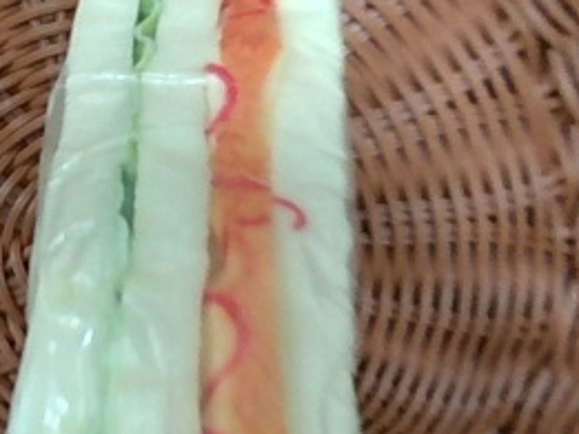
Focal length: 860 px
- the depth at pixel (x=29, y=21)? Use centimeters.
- 20 cm.
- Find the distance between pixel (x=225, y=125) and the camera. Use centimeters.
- 15 cm.
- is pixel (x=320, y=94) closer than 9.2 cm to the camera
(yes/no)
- No.
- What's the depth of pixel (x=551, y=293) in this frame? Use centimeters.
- 23 cm.
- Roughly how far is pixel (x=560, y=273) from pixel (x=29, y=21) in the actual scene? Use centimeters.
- 14 cm.
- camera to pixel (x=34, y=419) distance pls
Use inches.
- 5 in.
